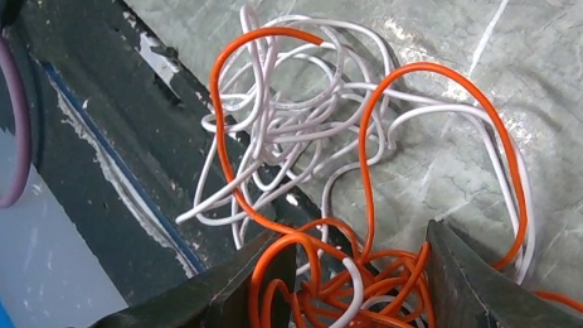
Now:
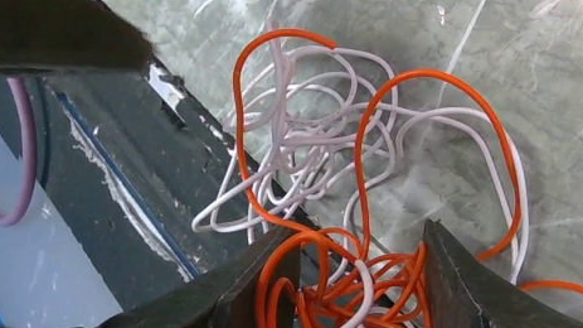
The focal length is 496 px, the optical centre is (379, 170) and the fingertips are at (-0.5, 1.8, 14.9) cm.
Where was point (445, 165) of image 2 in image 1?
[470, 159]
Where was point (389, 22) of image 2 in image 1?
out of view
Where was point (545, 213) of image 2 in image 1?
out of view
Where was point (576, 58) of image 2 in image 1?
out of view
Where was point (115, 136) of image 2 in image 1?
[106, 111]
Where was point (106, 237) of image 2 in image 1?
[100, 218]
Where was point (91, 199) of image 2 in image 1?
[82, 178]
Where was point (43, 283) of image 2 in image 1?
[38, 262]
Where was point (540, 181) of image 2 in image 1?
[582, 181]
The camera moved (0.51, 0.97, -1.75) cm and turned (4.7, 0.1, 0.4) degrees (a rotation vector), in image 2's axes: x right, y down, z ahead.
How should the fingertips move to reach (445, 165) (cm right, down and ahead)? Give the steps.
Same point in image 1: (470, 159)
Lens distortion: small
Without the rotation = (470, 159) rotated by (-4.7, -0.1, -0.4) degrees = (469, 199)
Disparity in y = 199 − 165 = 34 px
Pixels from centre = 199 − 170 = 29 px
Depth = (focal length × move down − pixels from centre × move ahead) ÷ disparity = (496 × 0.97 − 29 × (-1.75)) ÷ 34 = (481.12 − (-50.75)) ÷ 34 = 531.87 ÷ 34 = 15.6 cm
Right of the camera = (x − centre x) × depth ÷ focal length = (445 − 379) × 15.6 ÷ 496 = 2.1 cm
Down from the camera = (y − centre y) × depth ÷ focal length = (165 − 170) × 15.6 ÷ 496 = -0.2 cm
Offset = (right, down, depth) − fingertips = (2.1, -0.2, 15.6) − (-0.5, 1.8, 14.9) = (2.6, -2.0, 0.7) cm
Between the fingers? no
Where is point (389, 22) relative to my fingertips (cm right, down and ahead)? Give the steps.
Same point in image 1: out of view, so can't triangulate
Depth by eye ≈ 16.9 cm
Right of the camera = (x − centre x) × depth ÷ focal length = (389 − 379) × 16.9 ÷ 496 = 0.3 cm
Down from the camera = (y − centre y) × depth ÷ focal length = (22 − 170) × 16.9 ÷ 496 = -5.0 cm
Offset = (right, down, depth) − fingertips = (0.3, -5.0, 16.9) − (-0.5, 1.8, 14.9) = (0.8, -6.8, 2.0) cm
Between the fingers? no
